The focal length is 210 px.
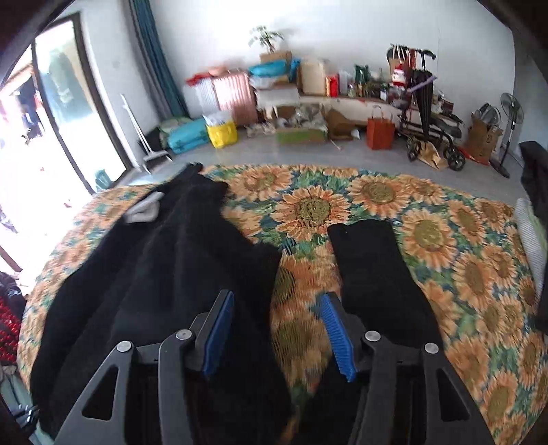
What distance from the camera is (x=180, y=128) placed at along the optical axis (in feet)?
6.67

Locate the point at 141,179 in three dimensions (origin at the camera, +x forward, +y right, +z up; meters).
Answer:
(1.931, -1.486, 0.652)

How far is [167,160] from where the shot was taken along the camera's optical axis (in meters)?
2.07

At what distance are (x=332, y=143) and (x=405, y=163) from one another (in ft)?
2.18

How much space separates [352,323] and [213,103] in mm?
2499

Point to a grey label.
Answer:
[144,209]

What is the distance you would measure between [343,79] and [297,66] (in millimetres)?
419

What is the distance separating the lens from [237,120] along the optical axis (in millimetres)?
1940

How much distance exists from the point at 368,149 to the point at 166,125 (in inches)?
91.38

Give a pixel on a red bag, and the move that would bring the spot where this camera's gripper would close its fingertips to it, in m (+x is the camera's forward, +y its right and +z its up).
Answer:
(380,132), offset (1.242, 0.834, 0.880)

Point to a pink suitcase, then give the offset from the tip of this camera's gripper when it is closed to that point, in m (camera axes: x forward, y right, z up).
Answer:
(235,96), offset (1.598, -0.404, 1.452)

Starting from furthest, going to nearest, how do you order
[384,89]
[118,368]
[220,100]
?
1. [220,100]
2. [384,89]
3. [118,368]

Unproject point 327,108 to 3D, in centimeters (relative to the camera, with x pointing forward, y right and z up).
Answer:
(153.1, 44.9, 112.2)

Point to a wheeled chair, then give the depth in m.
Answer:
[435, 137], 1.230 m

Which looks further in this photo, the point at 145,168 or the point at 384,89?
the point at 145,168

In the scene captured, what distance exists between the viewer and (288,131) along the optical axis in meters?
1.59

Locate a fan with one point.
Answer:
[512, 116]

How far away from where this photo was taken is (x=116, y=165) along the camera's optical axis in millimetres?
1758

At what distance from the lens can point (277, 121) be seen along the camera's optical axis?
5.534 feet

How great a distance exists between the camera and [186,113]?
85.84 inches

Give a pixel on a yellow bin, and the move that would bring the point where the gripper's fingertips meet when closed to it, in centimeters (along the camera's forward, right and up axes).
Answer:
[222,134], offset (165.3, -50.8, 101.9)

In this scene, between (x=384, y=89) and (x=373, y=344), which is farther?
(x=384, y=89)

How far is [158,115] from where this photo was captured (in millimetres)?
1986
